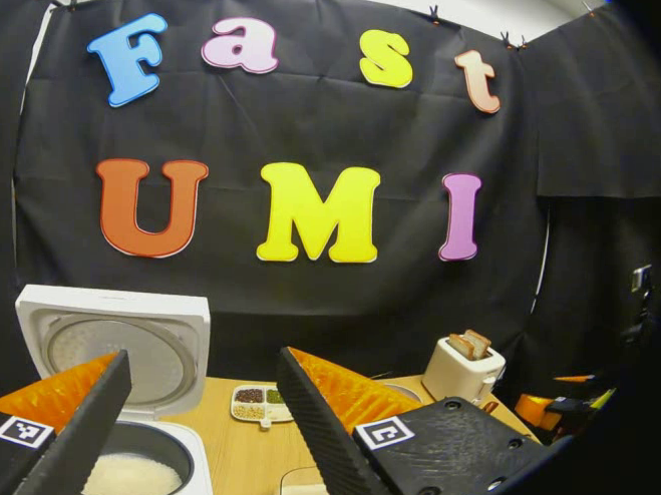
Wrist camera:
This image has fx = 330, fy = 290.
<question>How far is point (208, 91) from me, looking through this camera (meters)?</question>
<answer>0.73 m or so.</answer>
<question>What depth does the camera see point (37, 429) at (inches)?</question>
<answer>About 2 in from the camera.</answer>
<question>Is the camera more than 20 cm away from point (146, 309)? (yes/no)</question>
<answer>yes</answer>
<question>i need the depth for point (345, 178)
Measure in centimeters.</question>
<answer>Close to 86 cm.</answer>
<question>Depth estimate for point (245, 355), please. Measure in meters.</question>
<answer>Point (245, 355) sits about 0.82 m away.</answer>
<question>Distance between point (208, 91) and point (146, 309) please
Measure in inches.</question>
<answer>About 29 in.</answer>
